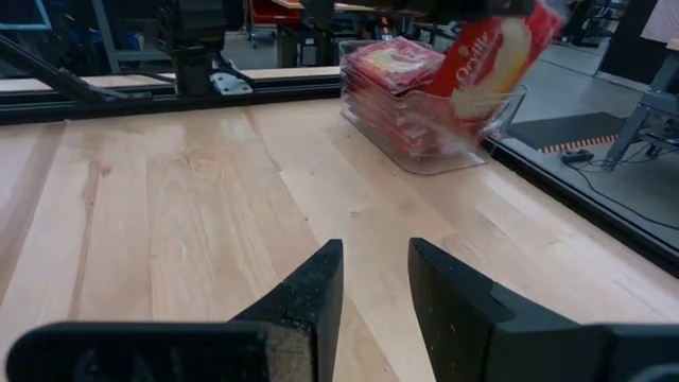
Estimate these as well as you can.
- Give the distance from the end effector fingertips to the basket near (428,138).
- around 34 centimeters
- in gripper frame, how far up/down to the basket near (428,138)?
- down: 3 centimeters
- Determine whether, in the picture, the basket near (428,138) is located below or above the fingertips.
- above
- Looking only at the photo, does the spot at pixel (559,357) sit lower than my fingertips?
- yes
